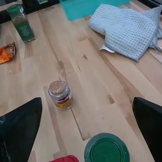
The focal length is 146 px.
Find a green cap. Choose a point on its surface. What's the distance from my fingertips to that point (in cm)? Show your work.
Where the fingertips would meet: pixel (91, 105), depth ≈ 10.9 cm
Green cap: pixel (107, 147), depth ≈ 14.7 cm
Ahead = object depth - fingertip depth = 14.7 - 10.9 = 3.8 cm
Right of the fingertips ≈ 1.9 cm
Down from the fingertips ≈ 5.0 cm
Straight-line distance = √(ahead² + right² + down²) = √(3.8² + 1.9² + 5.0²) = 6.6 cm
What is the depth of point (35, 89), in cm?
35.3
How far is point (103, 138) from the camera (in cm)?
15.4
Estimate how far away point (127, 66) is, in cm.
34.5
